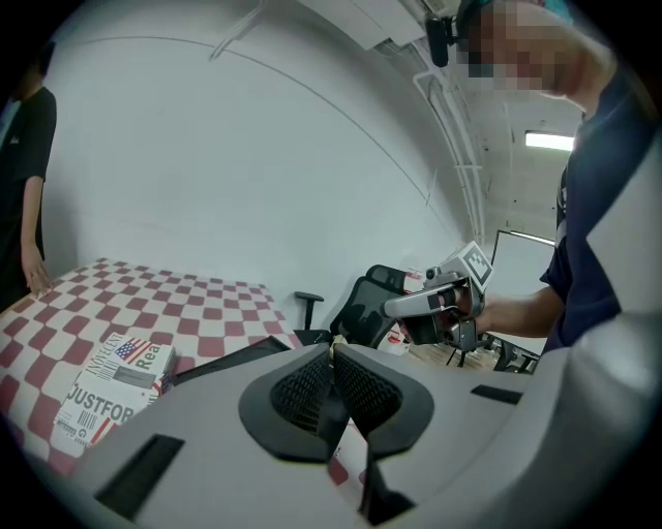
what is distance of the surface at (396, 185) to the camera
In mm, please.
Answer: Roughly 1386 mm.
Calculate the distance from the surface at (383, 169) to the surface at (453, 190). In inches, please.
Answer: 82.7 in
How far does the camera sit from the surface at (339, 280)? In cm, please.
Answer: It's 127.9 cm away.
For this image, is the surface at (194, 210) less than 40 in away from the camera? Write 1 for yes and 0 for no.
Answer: 1
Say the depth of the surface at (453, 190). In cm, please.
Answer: I'd estimate 225.9 cm.
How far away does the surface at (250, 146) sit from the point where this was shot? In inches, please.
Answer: About 26.9 in.
